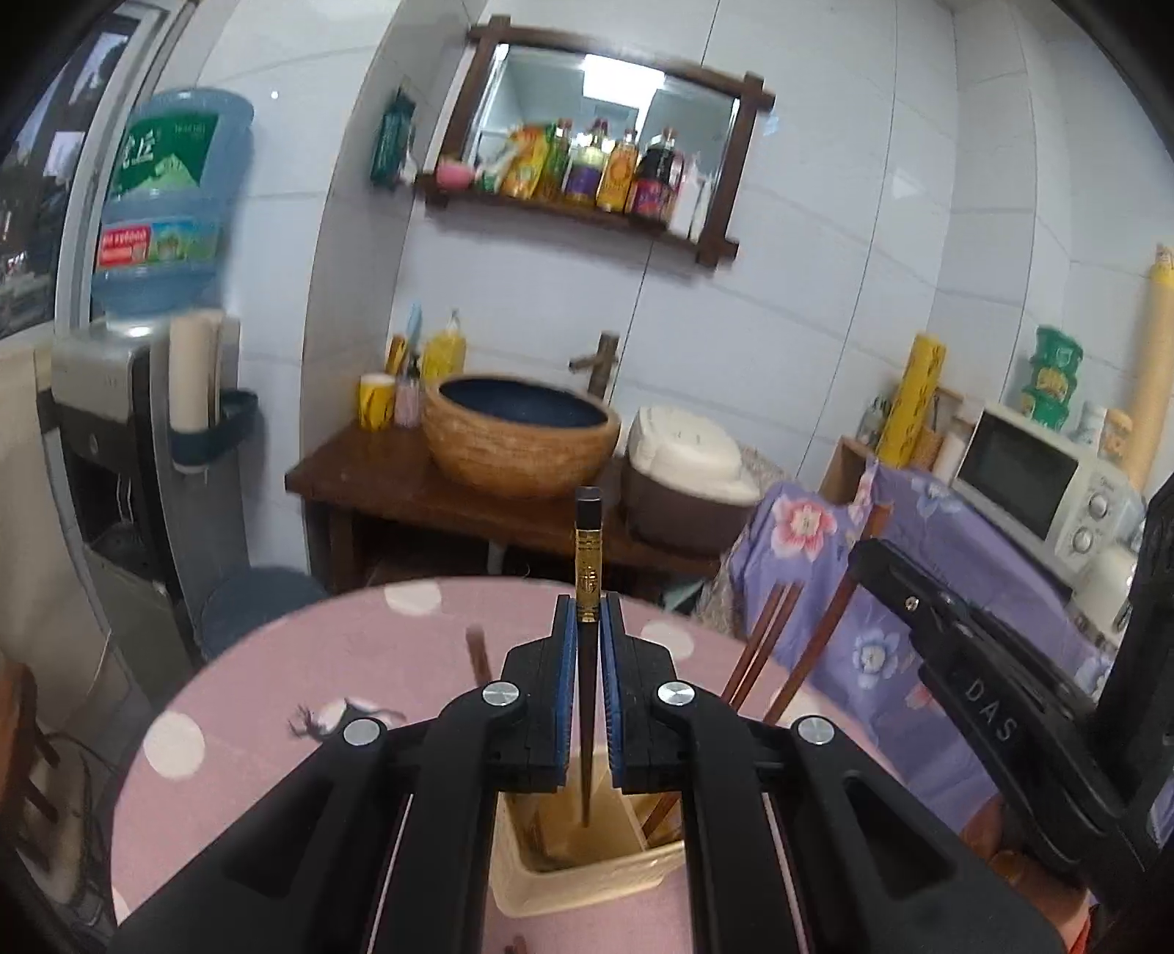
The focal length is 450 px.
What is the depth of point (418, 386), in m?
0.93
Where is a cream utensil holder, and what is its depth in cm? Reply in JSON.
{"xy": [579, 873], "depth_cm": 15.1}
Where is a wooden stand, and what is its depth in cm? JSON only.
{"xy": [412, 492], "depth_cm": 72.6}
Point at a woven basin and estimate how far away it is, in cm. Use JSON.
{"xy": [521, 434], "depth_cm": 69.5}
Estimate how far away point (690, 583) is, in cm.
82.2
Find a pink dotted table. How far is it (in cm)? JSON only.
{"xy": [243, 742], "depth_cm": 25.7}
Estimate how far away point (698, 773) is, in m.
0.06
